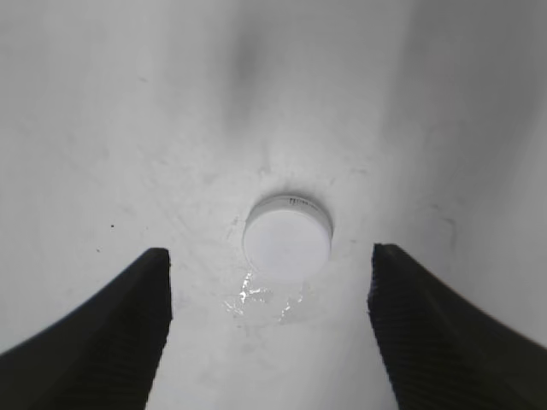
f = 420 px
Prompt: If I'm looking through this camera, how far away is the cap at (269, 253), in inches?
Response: 7.2 in

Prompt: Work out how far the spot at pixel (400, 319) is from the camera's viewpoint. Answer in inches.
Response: 3.8 in

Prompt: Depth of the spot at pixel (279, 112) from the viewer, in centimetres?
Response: 16.6 cm

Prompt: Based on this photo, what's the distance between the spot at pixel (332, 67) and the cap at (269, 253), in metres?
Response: 0.081 m

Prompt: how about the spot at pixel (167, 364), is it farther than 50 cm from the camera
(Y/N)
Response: N

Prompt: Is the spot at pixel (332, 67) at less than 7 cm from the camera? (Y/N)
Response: N

